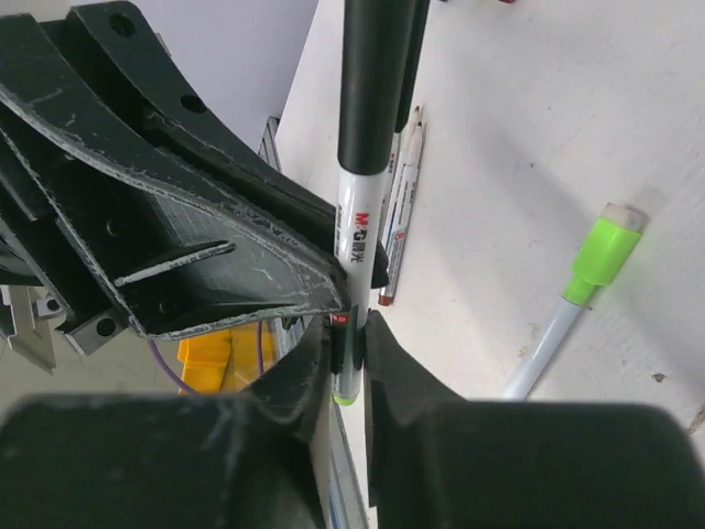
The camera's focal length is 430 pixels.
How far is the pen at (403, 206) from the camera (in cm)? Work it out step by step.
Real size ≈ 13.1 cm
Opposite edges: (386, 305), (418, 121)
Size in pixels = sqrt((418 - 386)^2 + (305 - 121)^2) = 187 px
Depth = focal length * real size / size in pixels = 430 * 13.1 / 187 = 30.1 cm
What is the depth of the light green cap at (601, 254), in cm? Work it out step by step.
Real size ≈ 4.1 cm
Opposite edges: (572, 301), (630, 210)
Size in pixels = sqrt((630 - 572)^2 + (301 - 210)^2) = 108 px
Depth = focal length * real size / size in pixels = 430 * 4.1 / 108 = 16.3 cm
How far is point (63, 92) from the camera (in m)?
0.11
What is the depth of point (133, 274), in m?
0.13
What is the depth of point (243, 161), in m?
0.13
